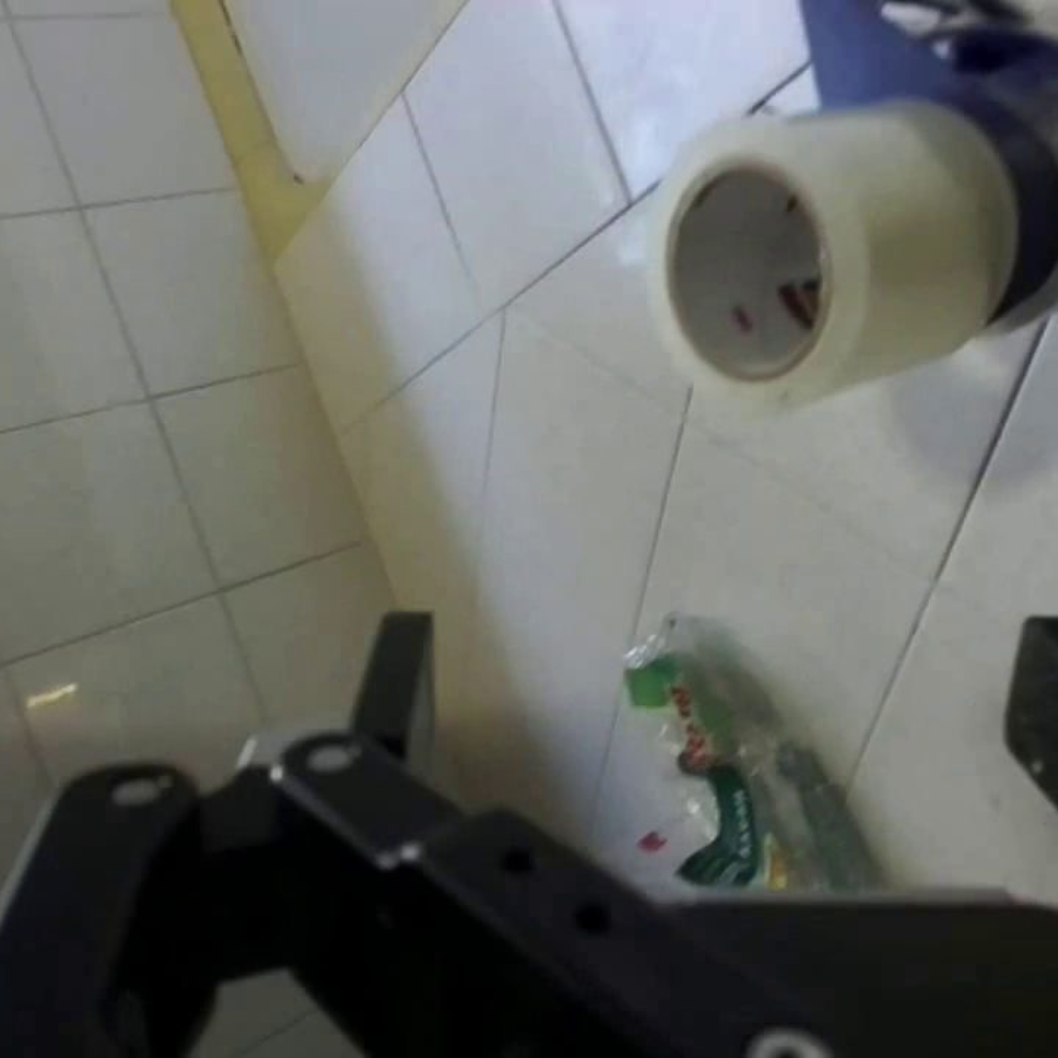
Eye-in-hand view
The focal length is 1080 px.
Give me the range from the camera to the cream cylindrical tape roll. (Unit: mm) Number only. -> 197
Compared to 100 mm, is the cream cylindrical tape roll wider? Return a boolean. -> False
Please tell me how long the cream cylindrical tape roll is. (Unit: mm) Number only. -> 73
